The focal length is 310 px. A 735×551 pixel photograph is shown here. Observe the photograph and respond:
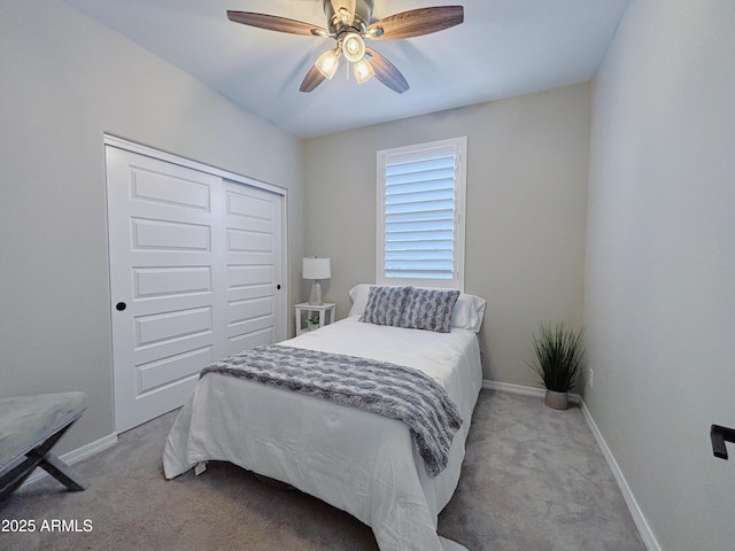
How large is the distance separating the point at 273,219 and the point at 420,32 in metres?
2.38

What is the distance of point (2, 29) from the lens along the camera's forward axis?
1.56 metres

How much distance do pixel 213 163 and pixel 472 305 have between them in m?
2.65

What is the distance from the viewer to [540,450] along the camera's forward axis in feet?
6.42

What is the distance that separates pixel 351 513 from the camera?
4.19ft

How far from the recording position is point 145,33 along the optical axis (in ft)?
6.61

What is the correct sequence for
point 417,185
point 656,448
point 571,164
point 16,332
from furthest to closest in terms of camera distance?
point 417,185 > point 571,164 > point 16,332 > point 656,448

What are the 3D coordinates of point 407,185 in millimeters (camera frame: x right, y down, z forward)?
(412, -936, 3195)

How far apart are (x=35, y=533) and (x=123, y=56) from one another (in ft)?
8.80

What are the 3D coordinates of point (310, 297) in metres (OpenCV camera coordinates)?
(-0.67, 0.26, 3.62)

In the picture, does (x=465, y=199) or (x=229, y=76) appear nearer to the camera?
(x=229, y=76)

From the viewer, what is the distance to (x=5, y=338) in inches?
62.4

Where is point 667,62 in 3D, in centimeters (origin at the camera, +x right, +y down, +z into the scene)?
(128, -90, 131)

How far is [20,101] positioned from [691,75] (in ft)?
10.1

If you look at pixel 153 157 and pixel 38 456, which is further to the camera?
pixel 153 157

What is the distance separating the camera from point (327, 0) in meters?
1.60

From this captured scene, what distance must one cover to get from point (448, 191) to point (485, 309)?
1.20 meters

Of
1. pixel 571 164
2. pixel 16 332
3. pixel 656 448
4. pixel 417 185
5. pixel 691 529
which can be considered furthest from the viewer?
pixel 417 185

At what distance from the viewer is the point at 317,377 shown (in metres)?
1.51

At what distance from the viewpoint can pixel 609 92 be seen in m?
2.07

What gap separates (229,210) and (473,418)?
9.29 ft

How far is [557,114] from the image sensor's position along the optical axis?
2.63 m
